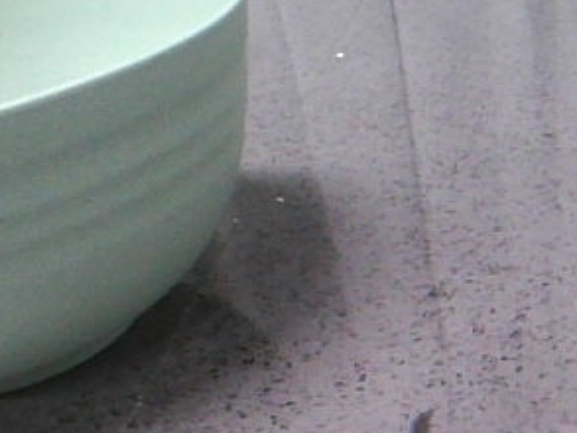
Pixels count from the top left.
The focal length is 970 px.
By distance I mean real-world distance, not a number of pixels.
What is the Euclidean distance between the spot at pixel (132, 414) and the spot at pixel (481, 372)? -> 10 cm
Calculate the distance from the spot at pixel (524, 376) to the spot at pixel (361, 193). -> 15 cm
What is the depth value of the spot at pixel (132, 414)? -> 28 cm
Which is farther out, the spot at pixel (481, 372) or the spot at pixel (404, 304)? -> the spot at pixel (404, 304)
